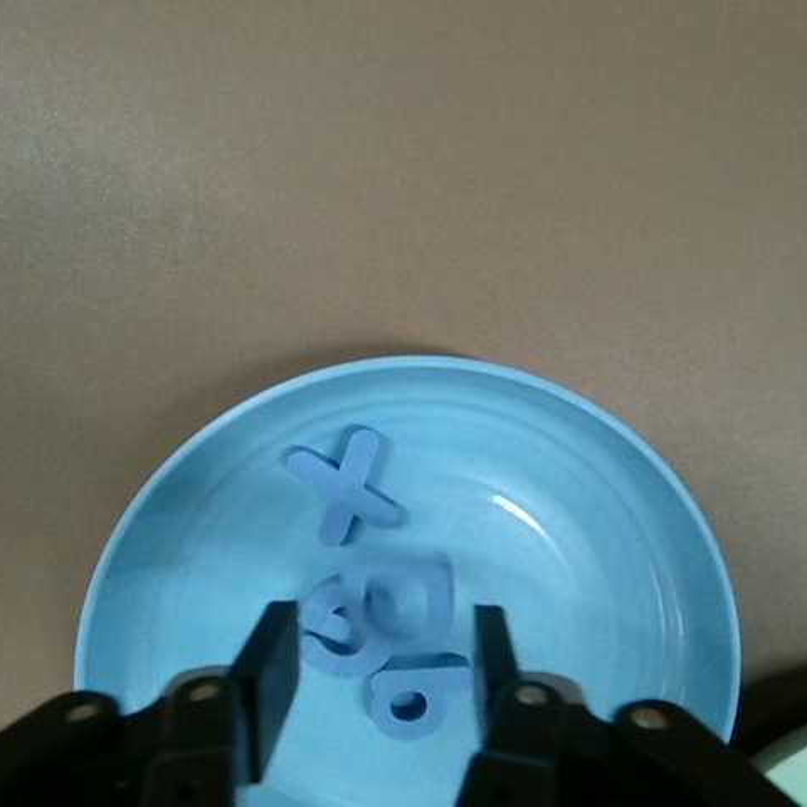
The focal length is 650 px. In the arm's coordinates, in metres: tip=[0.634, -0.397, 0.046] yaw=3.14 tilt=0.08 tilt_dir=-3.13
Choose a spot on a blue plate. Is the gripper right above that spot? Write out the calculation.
Blue plate: pixel (606, 538)
Going straight down, the gripper lands at: (382, 596)
Gap right in the picture ≈ 0.072 m
Gap up in the picture ≈ 0.016 m
Picture right, in the arm's axes = (cos(yaw), sin(yaw)) = (cos(3.14), sin(3.14)) = (-1.000, 0.002)
Picture up, in the arm's axes = (-sin(yaw), cos(yaw)) = (-0.002, -1.000)
Move = gap right × picture right + gap up × picture up = 0.072 × (-1.000, 0.002) + 0.016 × (-0.002, -1.000) = (-0.072, -0.016) m
Goal = tip + move = (0.634, -0.397) + (-0.072, -0.016) = (0.562, -0.413) m
Distance to move = √((-0.072)² + (-0.016)²) = 0.074 m
Lined up (within 0.02 m)? 0.074 ≥ 0.02, so no
